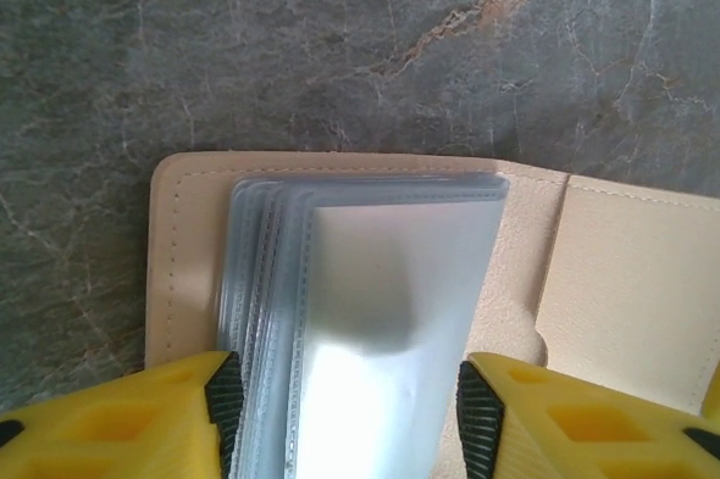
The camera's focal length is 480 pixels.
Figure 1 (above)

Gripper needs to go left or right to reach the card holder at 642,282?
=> Right.
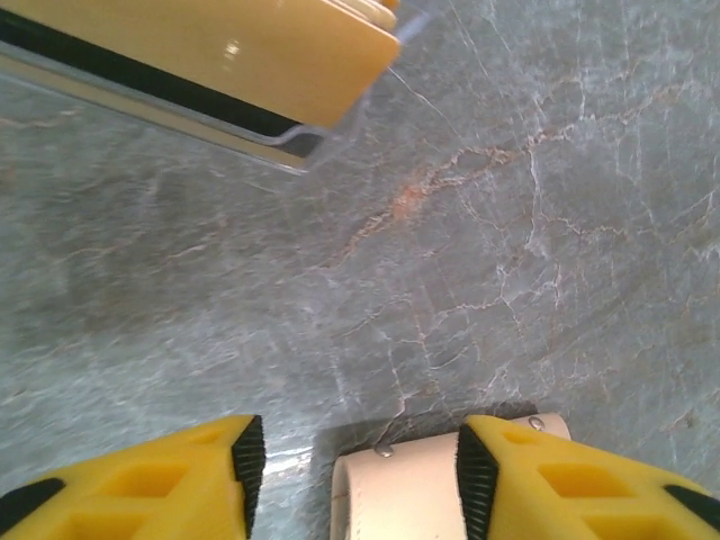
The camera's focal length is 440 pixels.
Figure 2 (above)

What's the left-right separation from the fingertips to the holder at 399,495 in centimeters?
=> Right by 1.4 centimetres.
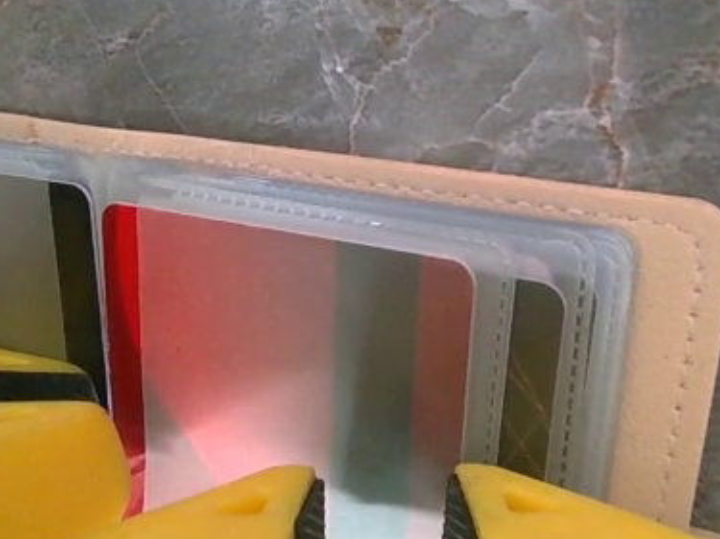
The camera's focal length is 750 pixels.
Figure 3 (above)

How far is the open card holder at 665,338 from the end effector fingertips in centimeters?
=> 3.9 centimetres.
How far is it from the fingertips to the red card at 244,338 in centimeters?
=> 3.2 centimetres.
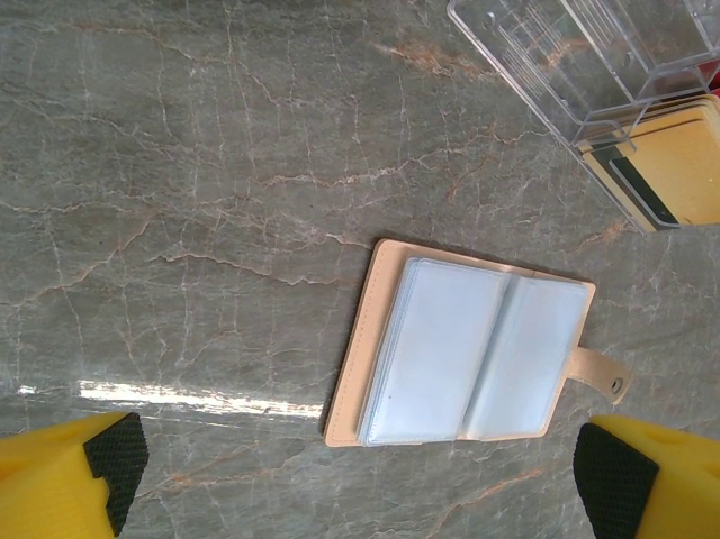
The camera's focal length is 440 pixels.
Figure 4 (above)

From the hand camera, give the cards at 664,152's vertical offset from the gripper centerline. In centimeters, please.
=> Up by 3.1 centimetres.
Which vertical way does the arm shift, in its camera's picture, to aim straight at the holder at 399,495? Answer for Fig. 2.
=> Down.
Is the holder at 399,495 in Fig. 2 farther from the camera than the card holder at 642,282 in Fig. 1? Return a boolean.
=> True
